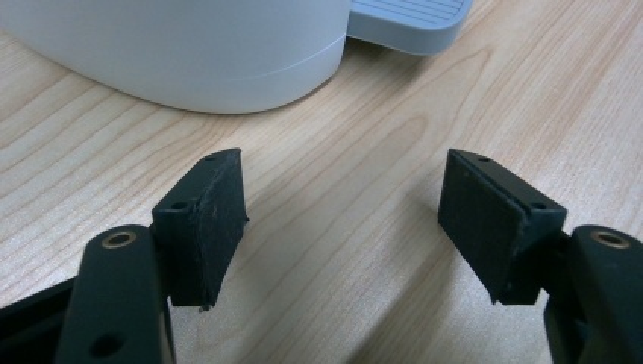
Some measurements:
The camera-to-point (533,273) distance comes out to 6.6 centimeters.
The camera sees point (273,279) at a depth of 9.8 centimeters.
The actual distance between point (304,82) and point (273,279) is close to 6.6 centimeters.
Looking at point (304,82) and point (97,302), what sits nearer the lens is point (97,302).
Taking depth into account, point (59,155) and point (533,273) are 14.6 centimeters apart.
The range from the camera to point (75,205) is 10.7 centimeters.
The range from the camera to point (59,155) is 11.5 centimeters.
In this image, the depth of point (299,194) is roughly 11.0 centimeters.
